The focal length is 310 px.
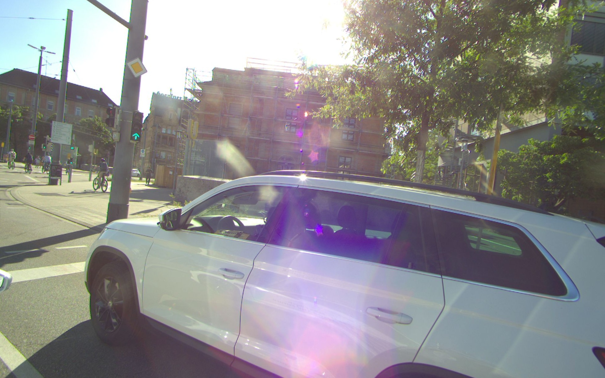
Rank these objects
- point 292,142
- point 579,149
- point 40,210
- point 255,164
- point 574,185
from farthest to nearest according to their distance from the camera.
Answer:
1. point 255,164
2. point 292,142
3. point 579,149
4. point 574,185
5. point 40,210

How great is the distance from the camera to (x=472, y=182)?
5393 centimetres

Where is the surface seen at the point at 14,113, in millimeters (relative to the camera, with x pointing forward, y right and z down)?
(59616, -55597, -15537)

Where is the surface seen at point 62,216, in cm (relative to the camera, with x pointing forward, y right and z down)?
(944, -733, 56)

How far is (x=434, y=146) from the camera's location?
5218mm

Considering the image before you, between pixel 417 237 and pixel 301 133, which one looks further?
pixel 301 133

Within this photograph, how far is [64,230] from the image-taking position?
7410mm

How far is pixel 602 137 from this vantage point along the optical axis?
3376 millimetres

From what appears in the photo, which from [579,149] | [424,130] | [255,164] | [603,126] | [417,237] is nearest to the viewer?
[417,237]

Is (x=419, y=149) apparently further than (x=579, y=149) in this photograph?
No

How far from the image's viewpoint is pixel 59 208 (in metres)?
11.0

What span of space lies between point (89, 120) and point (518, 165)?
80.6 meters

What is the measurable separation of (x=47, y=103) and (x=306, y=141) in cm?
7201

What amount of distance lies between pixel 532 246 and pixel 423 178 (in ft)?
10.6

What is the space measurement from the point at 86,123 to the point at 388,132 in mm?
81294

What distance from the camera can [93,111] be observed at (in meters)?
77.2

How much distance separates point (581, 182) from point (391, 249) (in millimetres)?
19537

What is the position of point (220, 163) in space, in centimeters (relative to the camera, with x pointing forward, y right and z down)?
(2417, -652, -251)

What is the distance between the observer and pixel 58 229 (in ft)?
24.5

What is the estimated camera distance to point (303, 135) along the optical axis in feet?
102

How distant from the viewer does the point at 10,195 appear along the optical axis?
1323 cm

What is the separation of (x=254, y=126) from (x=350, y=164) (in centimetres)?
1095

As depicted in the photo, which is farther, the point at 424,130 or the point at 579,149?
the point at 579,149
